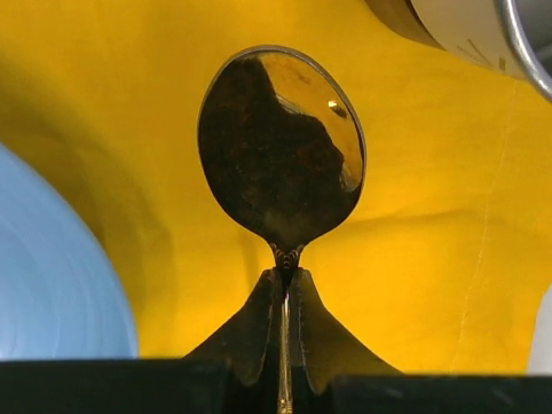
Estimate how far from the lens the spoon at (281, 142) is. Use mm. No need to be exact. -> 124 mm.
Compute the depth of the blue plate at (2, 270) in camera coordinates. Use mm. No need to be exact. -> 153 mm.
Which is more close to camera, the yellow mat at (84, 39) or the surface at (551, 159)? -> The yellow mat at (84, 39).
Which lies at a shorter distance from the camera: the surface at (68, 262) or the surface at (157, 2)? -> The surface at (157, 2).
Can you tell me whether the surface at (442, 132) or the surface at (250, 342) is closer to the camera? -> The surface at (250, 342).
